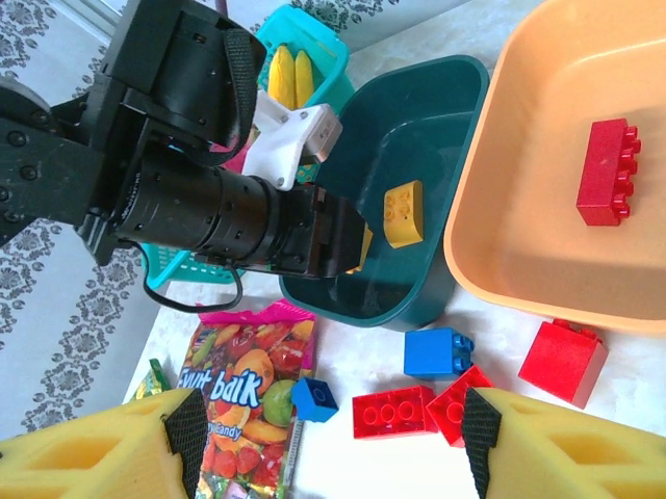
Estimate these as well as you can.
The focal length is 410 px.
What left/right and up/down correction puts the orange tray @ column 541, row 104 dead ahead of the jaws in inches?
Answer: About 6.8 in right and 1.5 in up.
